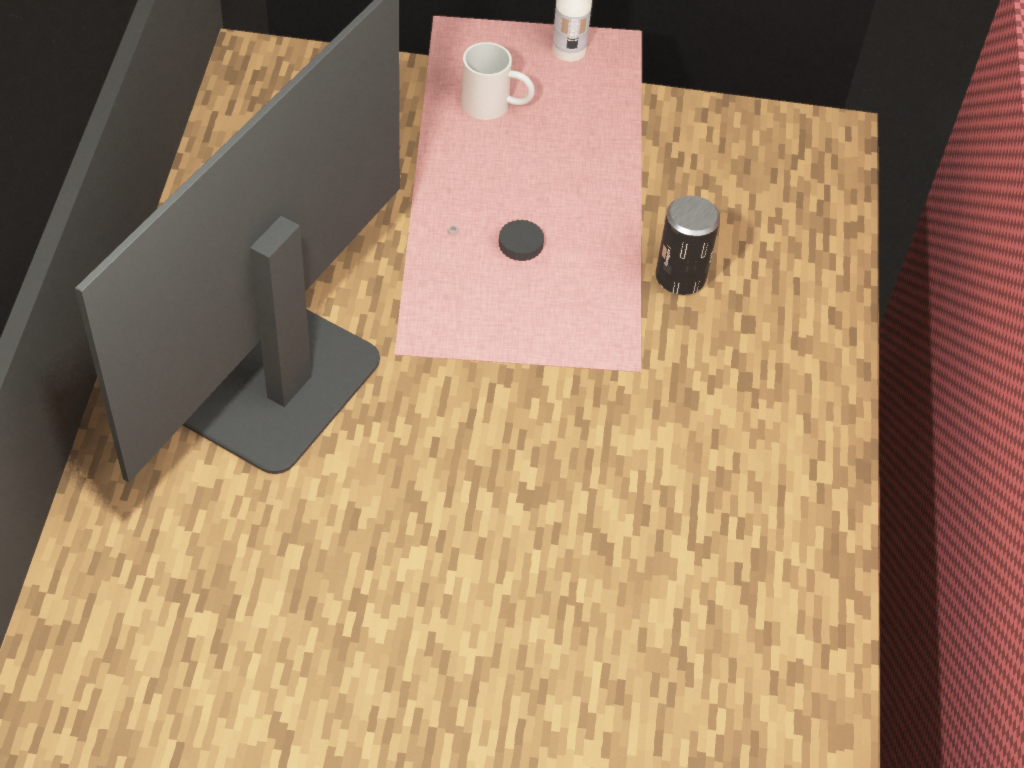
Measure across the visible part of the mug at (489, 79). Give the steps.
True size ≈ 10.0 cm
Opposite edges: (473, 45), (505, 111)
Size in the image = √((505 − 473)² + (111 − 45)²) = 73 px
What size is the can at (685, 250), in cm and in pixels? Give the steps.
True size ≈ 12.9 cm
Opposite edges: (676, 293), (697, 196)
Size in the image = √((697 − 676)² + (293 − 196)²) = 99 px
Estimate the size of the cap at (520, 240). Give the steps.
True size ≈ 5.7 cm
Opposite edges: (499, 240), (543, 240)
Size in the image = 543 − 499 = 44 px
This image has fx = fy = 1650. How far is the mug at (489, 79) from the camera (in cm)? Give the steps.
Distance from the camera = focal length × true size ÷ size in the image = 1650 × 10.0 ÷ 73 = 226.0 cm
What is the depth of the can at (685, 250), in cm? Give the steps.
Distance from the camera = focal length × true size ÷ size in the image = 1650 × 12.9 ÷ 99 = 215.0 cm
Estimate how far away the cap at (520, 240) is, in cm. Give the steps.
Distance from the camera = focal length × true size ÷ size in the image = 1650 × 5.7 ÷ 44 = 213.8 cm
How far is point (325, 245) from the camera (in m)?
1.904
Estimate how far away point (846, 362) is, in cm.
204.4
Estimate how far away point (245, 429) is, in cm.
192.5
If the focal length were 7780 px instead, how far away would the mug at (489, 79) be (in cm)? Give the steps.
Distance from the camera = focal length × true size ÷ size in the image = 7780 × 10.0 ÷ 73 = 1065.8 cm
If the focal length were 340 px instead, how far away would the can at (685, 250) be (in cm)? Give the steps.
Distance from the camera = focal length × true size ÷ size in the image = 340 × 12.9 ÷ 99 = 44.3 cm
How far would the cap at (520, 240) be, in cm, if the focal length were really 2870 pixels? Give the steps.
Distance from the camera = focal length × true size ÷ size in the image = 2870 × 5.7 ÷ 44 = 371.8 cm
